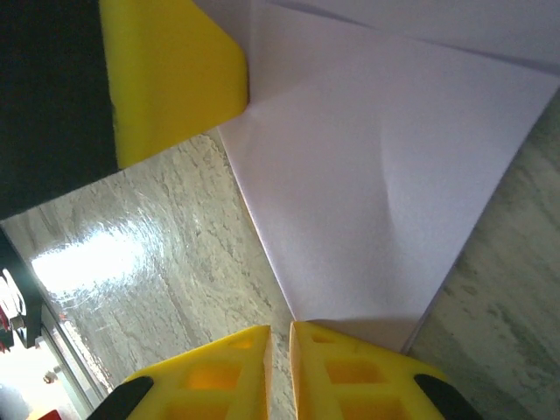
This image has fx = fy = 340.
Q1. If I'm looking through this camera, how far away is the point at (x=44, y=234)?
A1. Roughly 21.1cm from the viewpoint.

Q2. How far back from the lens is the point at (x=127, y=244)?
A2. 14.4cm.

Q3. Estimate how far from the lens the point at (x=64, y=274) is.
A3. It's 20.4cm away.

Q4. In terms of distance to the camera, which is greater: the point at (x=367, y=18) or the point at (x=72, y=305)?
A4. The point at (x=72, y=305).

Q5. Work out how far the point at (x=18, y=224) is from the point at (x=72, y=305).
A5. Close to 8.1cm.

